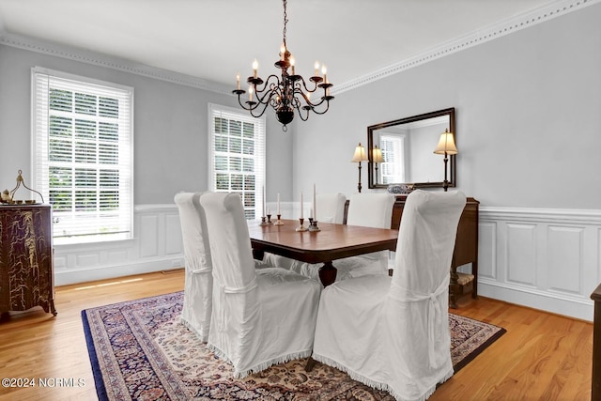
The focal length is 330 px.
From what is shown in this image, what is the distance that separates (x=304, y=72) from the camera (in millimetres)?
4383

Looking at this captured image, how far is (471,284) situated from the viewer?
3266mm

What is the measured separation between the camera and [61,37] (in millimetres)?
3467

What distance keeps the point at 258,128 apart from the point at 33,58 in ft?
9.54

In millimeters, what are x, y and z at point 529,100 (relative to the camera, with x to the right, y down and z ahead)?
(2100, -923, 2990)

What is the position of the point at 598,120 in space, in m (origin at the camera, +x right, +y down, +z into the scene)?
(2.41, -0.64, 2.63)

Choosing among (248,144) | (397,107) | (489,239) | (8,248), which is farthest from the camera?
(248,144)

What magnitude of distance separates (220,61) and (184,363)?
3.45 meters

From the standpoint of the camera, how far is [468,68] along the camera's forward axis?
341 centimetres

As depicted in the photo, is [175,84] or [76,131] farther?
[175,84]

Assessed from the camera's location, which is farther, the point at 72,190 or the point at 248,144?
the point at 248,144

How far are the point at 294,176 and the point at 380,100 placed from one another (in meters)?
2.08

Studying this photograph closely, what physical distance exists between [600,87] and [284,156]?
410cm

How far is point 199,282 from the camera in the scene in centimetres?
237

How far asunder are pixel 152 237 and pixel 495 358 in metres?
3.97

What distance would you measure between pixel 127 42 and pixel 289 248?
323 centimetres

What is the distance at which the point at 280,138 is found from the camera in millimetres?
5645

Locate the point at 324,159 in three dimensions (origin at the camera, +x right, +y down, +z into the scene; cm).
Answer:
(38, -66, 519)

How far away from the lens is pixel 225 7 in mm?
2846

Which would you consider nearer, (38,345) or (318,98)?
(38,345)

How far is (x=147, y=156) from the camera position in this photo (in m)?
4.27

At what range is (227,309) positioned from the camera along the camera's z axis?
194 centimetres

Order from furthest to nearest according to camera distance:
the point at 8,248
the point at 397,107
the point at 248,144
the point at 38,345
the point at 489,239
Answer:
the point at 248,144 → the point at 397,107 → the point at 489,239 → the point at 8,248 → the point at 38,345
